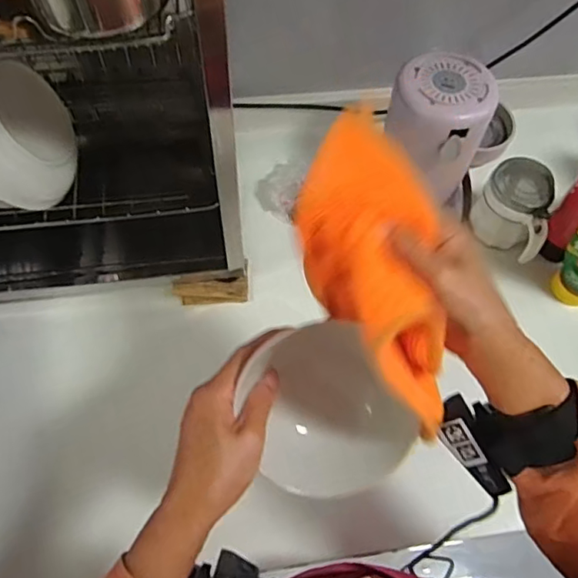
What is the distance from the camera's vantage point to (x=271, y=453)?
411 mm

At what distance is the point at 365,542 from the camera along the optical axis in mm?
561

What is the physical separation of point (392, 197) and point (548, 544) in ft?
0.822

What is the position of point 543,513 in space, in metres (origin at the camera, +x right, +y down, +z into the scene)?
(0.166, 0.146, 0.358)

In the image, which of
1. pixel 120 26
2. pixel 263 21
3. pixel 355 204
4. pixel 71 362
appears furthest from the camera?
pixel 263 21

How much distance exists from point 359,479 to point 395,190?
219 millimetres

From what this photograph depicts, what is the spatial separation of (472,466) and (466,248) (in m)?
0.154

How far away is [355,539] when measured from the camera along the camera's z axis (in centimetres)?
56.3

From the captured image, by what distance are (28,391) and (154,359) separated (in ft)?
0.469

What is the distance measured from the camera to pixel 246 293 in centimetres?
69.7

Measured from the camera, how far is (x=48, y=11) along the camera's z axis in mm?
369

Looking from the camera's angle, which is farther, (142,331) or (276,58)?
(276,58)

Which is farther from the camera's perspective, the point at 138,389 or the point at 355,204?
the point at 138,389

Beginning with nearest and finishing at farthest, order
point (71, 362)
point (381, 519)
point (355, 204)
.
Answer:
point (355, 204) < point (381, 519) < point (71, 362)

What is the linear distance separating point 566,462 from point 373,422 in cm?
12.6

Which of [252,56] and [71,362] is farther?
[252,56]

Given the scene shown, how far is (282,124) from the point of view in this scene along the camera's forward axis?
0.820 meters

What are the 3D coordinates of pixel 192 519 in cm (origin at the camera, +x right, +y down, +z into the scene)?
(-6.0, 14.2, 34.0)

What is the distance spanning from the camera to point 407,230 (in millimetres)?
347

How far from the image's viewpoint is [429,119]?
24.16 inches

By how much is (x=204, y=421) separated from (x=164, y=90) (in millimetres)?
495

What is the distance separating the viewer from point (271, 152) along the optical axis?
80.8 cm

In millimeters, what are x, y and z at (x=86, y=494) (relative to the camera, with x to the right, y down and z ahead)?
(-214, 217, 584)
